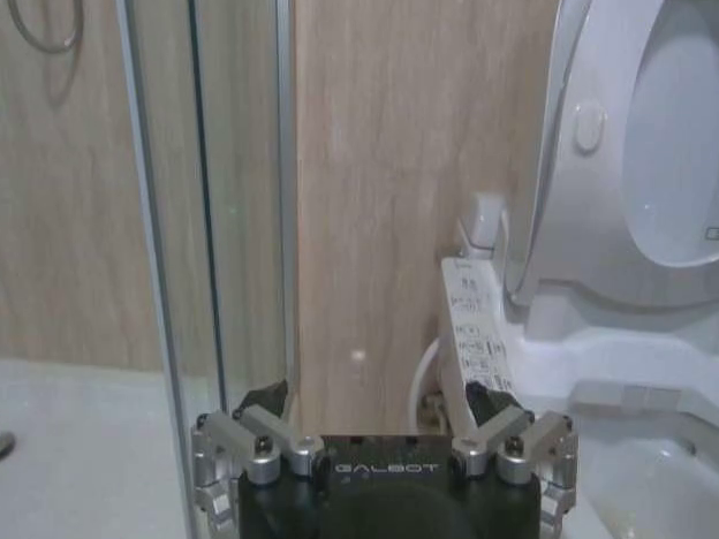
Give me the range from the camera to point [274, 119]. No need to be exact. Approx. 29 inches.
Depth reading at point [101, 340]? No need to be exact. Approx. 37 inches.
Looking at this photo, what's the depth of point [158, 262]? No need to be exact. Approx. 15 inches.
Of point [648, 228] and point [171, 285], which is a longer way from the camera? Point [648, 228].
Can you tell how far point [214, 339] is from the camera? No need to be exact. Approx. 19 inches.
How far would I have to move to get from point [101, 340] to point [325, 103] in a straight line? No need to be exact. Approx. 29 inches.
